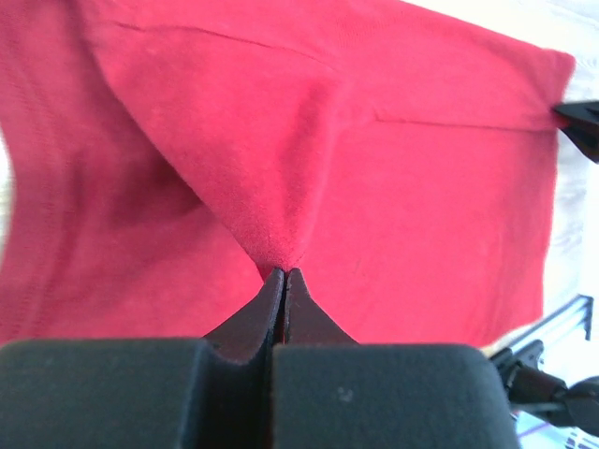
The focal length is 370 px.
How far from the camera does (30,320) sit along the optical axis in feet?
0.645

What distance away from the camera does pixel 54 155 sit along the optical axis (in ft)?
0.629

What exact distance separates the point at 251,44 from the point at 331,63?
0.228 ft

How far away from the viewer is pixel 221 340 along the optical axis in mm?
76

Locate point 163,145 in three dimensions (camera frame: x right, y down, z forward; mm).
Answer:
(-82, -49, 215)

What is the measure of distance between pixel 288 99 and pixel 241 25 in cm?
5.4

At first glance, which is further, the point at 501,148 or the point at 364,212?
the point at 501,148

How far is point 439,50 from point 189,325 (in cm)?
34.3

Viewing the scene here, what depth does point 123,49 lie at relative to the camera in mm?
202

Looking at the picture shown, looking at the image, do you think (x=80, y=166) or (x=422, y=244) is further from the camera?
(x=422, y=244)

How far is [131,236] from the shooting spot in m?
0.217

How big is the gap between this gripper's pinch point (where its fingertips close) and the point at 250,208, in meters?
0.073

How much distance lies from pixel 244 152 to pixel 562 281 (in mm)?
640

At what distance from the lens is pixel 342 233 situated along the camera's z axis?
1.019ft

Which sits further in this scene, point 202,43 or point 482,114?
point 482,114

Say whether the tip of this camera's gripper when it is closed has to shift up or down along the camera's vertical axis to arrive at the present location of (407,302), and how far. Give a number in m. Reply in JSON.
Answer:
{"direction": "down", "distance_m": 0.057}

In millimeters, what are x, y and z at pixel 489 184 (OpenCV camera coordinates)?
(228, -54, 443)

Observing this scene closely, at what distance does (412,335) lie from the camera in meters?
0.386

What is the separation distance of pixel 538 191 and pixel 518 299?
0.161m

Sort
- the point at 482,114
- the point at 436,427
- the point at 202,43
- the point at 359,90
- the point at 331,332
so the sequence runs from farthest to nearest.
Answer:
the point at 482,114 → the point at 359,90 → the point at 202,43 → the point at 331,332 → the point at 436,427

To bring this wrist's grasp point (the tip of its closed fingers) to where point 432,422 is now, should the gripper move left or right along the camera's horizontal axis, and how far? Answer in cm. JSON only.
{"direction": "right", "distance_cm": 1.7}

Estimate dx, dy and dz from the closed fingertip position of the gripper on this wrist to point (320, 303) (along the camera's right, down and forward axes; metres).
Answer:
(0.022, 0.044, 0.157)

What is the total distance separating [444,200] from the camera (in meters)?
0.389

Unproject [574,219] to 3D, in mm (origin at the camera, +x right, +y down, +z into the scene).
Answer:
(467, -17, 621)

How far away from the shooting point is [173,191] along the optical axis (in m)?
0.225

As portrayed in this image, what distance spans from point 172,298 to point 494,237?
40.6 cm

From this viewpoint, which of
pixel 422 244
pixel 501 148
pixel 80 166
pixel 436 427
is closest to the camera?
pixel 436 427
